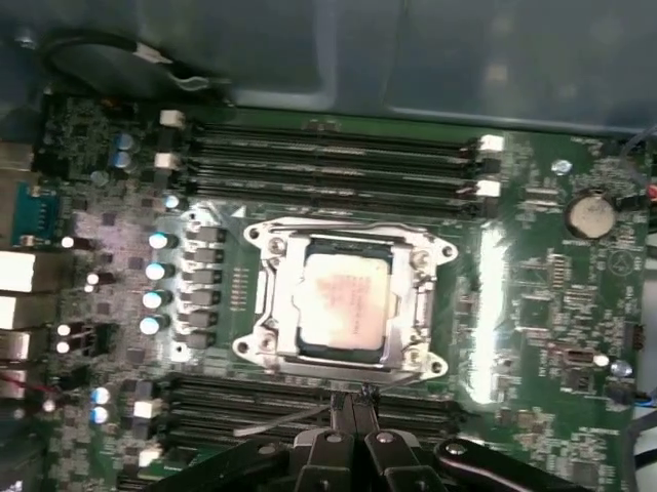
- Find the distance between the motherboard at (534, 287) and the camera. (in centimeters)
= 19.9
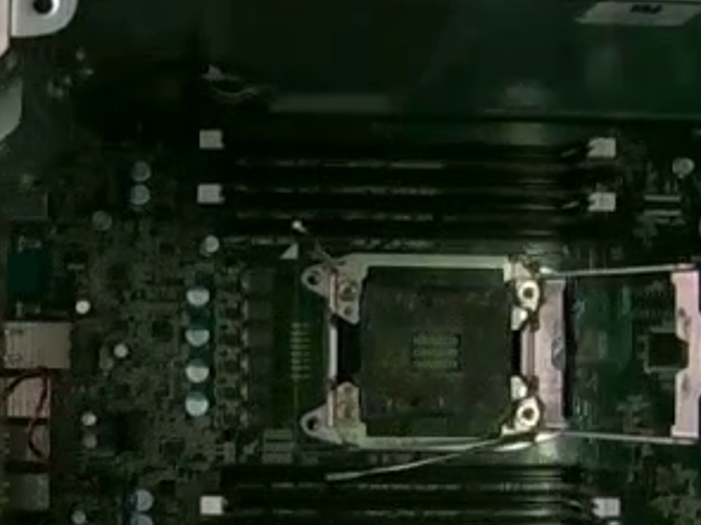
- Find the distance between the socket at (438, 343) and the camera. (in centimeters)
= 37.1
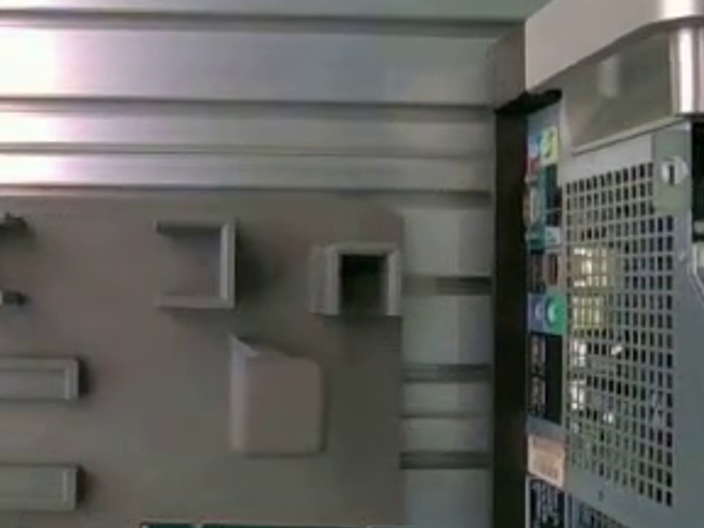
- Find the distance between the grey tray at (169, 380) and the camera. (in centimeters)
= 42.3
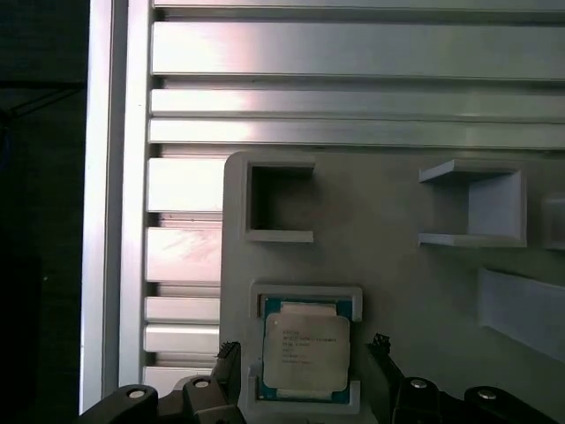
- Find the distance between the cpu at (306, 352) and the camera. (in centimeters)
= 17.5
